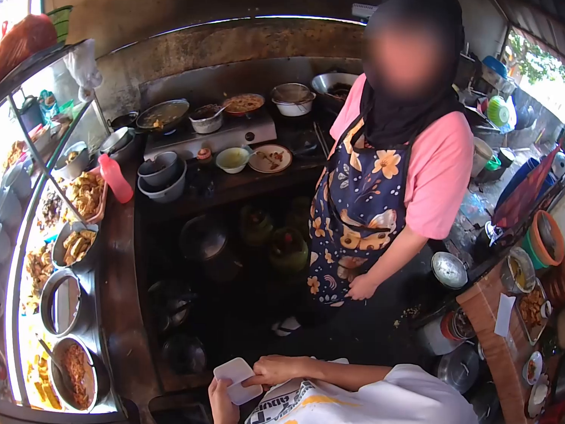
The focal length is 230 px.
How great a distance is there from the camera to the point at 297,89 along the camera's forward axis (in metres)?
1.33

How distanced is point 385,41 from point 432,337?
4.861 feet

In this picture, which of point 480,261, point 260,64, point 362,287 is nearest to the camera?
point 362,287

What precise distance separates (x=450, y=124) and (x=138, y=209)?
1.07 metres

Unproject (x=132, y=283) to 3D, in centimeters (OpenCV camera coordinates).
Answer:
(-49.6, 23.4, 63.0)

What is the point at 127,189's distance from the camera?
0.82 metres

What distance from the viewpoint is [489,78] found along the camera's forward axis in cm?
148.3

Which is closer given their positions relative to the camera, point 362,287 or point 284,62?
point 362,287

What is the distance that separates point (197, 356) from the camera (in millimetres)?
1027

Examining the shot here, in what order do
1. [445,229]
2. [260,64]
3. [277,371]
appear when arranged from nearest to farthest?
[277,371] < [445,229] < [260,64]

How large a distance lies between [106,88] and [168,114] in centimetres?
58.4

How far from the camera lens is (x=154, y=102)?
1.21m

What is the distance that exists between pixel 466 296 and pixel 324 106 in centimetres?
132.9

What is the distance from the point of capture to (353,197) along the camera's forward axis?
56.4 centimetres

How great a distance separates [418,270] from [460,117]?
144.2 centimetres

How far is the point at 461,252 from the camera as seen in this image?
1.57m

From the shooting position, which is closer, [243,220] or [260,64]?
[260,64]

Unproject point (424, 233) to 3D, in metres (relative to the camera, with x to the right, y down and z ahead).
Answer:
(0.351, 0.053, 0.501)

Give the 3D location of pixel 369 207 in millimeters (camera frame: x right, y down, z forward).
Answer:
(222, -13, 573)

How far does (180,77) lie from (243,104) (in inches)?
18.46

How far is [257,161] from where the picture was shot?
109.4 cm

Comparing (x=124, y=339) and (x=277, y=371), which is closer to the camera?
(x=277, y=371)

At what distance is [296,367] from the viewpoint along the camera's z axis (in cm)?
36.7
